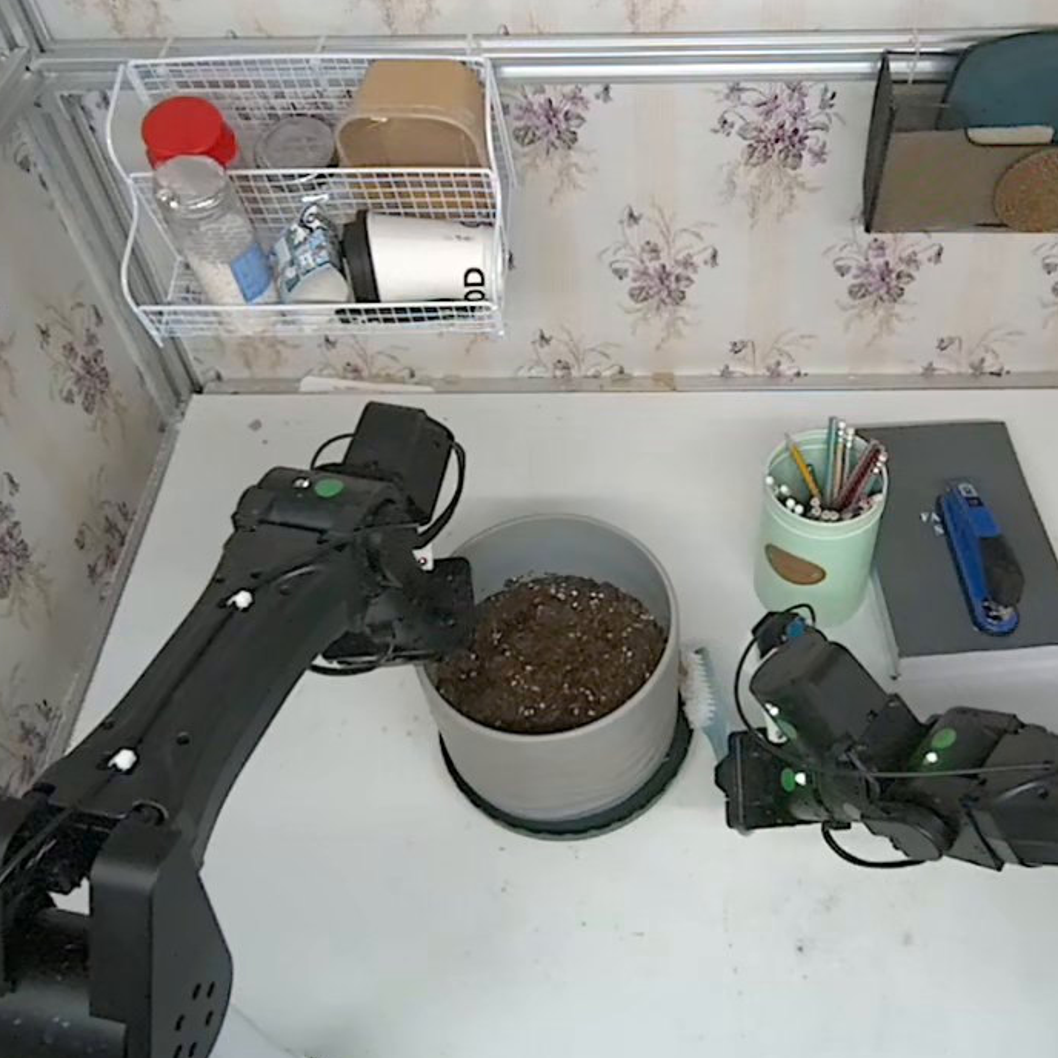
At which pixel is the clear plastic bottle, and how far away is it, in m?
(208, 234), 0.926 m
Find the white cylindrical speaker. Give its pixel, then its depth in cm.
(385, 257), 94.2 cm
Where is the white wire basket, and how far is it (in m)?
(259, 206), 0.958 m
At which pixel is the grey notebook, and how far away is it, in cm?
(969, 566), 101.0 cm
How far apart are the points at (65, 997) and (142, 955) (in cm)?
5.1
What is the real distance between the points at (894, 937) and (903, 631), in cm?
25.2
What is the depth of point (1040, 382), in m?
1.266
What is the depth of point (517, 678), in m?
0.876
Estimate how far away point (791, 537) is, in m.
0.935
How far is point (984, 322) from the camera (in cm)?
122.8
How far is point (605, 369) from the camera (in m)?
1.260
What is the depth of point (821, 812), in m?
0.725
